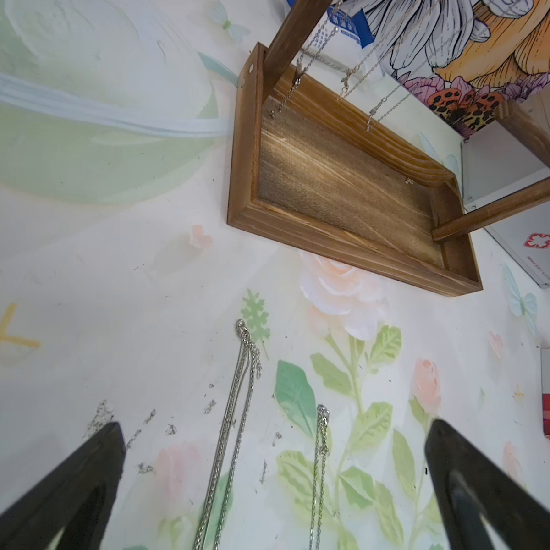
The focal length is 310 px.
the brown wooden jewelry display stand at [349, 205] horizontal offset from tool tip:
7.3 centimetres right.
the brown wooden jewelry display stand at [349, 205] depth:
31.9 centimetres.
